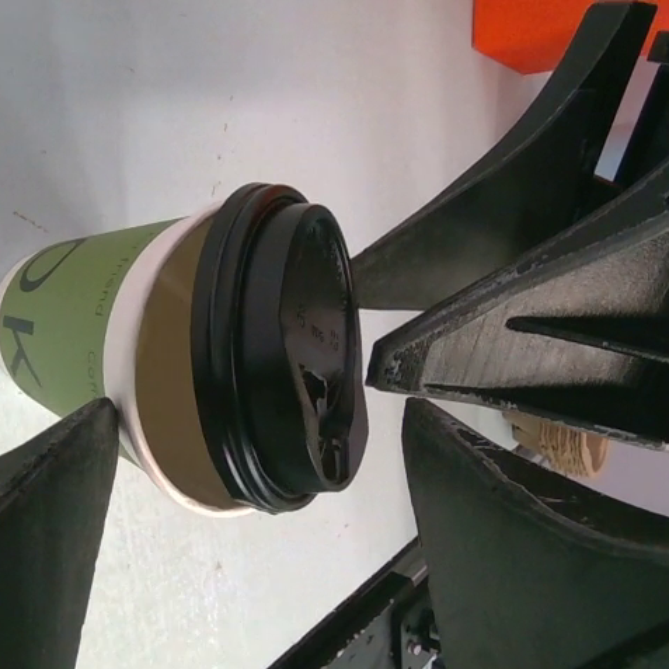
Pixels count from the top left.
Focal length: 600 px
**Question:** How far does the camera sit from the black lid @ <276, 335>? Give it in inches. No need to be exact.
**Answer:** 5 inches

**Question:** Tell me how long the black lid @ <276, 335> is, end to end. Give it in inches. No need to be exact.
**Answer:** 3 inches

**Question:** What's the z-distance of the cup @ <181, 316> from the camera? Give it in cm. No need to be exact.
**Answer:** 13 centimetres

